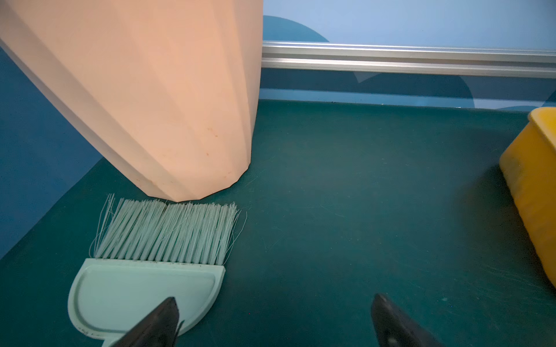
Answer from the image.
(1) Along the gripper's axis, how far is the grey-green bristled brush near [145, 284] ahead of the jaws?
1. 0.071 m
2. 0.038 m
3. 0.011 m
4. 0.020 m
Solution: 2.
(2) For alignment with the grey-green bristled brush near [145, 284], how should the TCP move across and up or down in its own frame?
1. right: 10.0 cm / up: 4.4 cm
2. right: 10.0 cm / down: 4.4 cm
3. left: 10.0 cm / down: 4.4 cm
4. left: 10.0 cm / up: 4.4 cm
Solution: 3.
